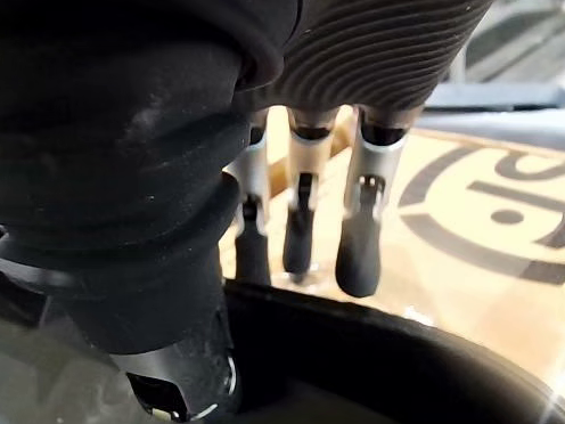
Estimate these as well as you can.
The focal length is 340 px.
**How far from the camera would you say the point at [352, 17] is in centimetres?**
7.0

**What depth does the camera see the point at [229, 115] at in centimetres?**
6.9

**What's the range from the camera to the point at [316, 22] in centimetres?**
6.9

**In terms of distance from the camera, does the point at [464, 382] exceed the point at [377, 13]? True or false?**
true

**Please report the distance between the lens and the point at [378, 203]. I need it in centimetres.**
13.3

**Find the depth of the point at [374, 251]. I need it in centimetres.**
13.6

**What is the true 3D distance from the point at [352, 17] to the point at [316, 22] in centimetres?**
0.7

